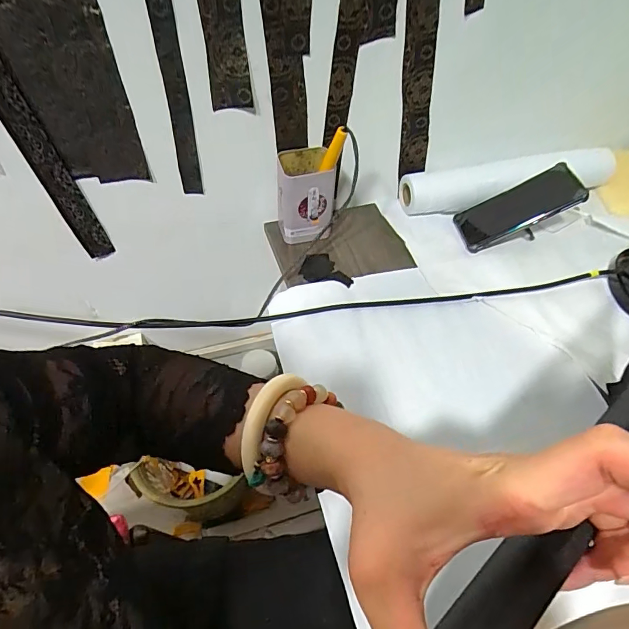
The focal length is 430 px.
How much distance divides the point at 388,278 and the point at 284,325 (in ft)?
0.531

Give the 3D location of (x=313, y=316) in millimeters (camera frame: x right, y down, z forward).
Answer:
(-1, 3, 566)

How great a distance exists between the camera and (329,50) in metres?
0.513

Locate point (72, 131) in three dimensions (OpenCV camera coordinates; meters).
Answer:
(-0.280, -0.211, 0.503)

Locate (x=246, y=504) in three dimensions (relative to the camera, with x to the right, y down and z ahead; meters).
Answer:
(-0.171, 0.478, 1.072)

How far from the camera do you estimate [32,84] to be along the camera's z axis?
46.1cm

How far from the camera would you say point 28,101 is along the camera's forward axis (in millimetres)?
474

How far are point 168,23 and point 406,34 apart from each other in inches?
10.99

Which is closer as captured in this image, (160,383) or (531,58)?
(160,383)

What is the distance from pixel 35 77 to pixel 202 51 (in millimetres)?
177

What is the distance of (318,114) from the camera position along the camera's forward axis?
580 millimetres

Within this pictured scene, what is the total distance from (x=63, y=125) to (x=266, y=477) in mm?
471

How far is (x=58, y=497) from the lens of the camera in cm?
25.3

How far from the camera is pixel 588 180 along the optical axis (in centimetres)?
72.1

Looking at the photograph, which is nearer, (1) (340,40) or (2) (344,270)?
(1) (340,40)

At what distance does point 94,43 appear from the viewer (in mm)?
467

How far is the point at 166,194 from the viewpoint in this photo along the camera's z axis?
62.3 cm

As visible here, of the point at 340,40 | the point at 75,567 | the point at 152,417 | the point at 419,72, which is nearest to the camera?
the point at 75,567

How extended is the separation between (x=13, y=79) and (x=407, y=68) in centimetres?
45.5

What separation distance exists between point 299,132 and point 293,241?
0.501ft

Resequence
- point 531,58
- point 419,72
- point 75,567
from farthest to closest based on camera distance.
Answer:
1. point 531,58
2. point 419,72
3. point 75,567

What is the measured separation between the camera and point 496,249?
65.5 centimetres

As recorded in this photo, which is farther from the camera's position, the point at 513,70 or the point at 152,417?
the point at 513,70
